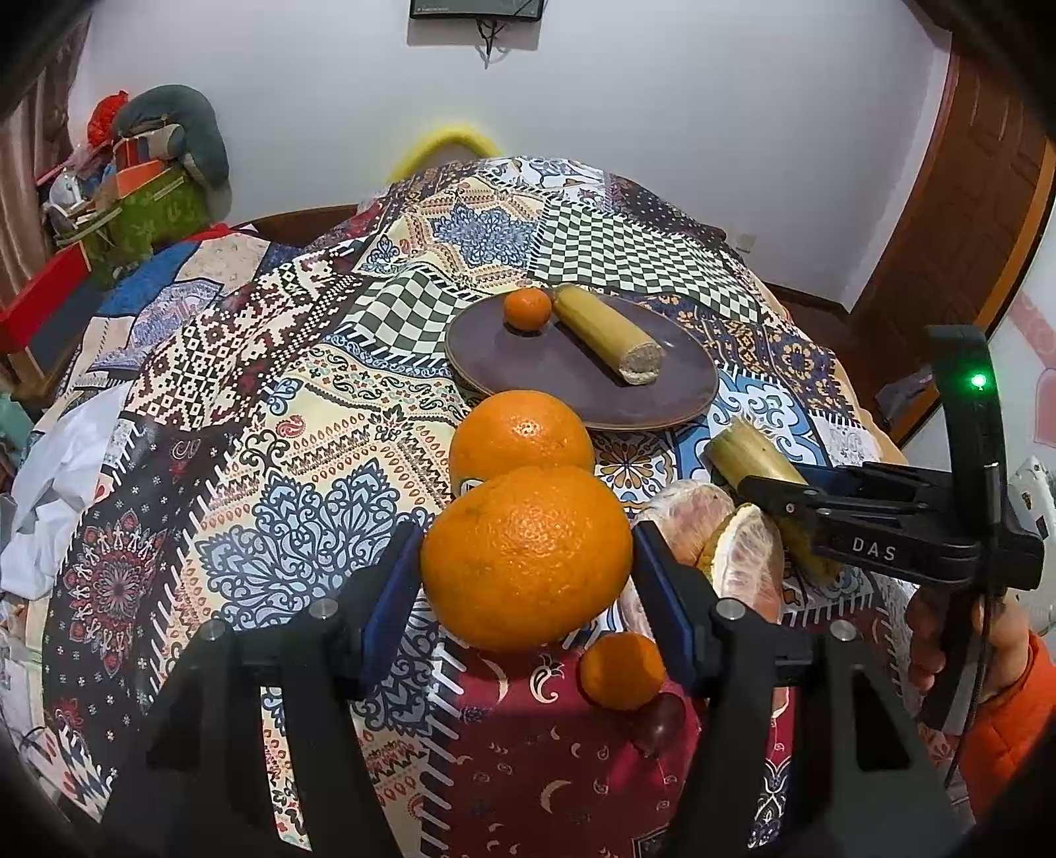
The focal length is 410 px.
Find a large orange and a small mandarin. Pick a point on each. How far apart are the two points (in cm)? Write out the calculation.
Large orange: pixel (527, 558), depth ≈ 9.1 cm
Small mandarin: pixel (527, 309), depth ≈ 29.8 cm
Gap in the image plane ≈ 11.9 cm
Depth gap = 29.8 − 9.1 = 20.7 cm
Straight-line distance = √(gap in the image plane² + depth gap²) = √(11.9² + 20.7²) = 23.9 cm
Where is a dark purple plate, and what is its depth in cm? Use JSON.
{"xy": [561, 383], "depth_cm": 26.6}
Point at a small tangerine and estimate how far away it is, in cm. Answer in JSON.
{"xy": [622, 670], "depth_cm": 12.7}
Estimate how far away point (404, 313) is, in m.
0.29
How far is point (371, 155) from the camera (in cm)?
109.6
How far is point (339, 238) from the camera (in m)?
0.48
